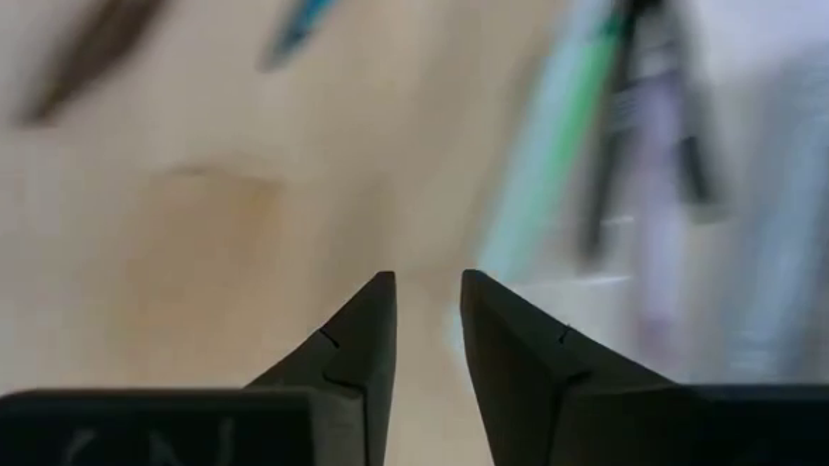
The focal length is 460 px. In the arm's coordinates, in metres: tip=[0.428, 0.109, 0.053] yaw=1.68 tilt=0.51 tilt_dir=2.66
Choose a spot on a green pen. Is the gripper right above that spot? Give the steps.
Green pen: pixel (552, 121)
Spot straight below the gripper: (374, 277)
Offset right in the picture ≈ 0.078 m
Offset up in the picture ≈ 0.064 m
Picture right, in the arm's axes = (cos(yaw), sin(yaw)) = (cos(1.68), sin(1.68)) = (-0.109, 0.994)
Picture up, in the arm's axes = (-sin(yaw), cos(yaw)) = (-0.994, -0.109)
Move = offset right × picture right + offset up × picture up = 0.078 × (-0.109, 0.994) + 0.064 × (-0.994, -0.109) = (-0.072, 0.071) m
Goal = tip + move = (0.428, 0.109) + (-0.072, 0.071) = (0.356, 0.180) m
Distance to move = √((-0.072)² + 0.071²) = 0.101 m
Lined up (within 0.02 m)? 0.101 ≥ 0.02, so no
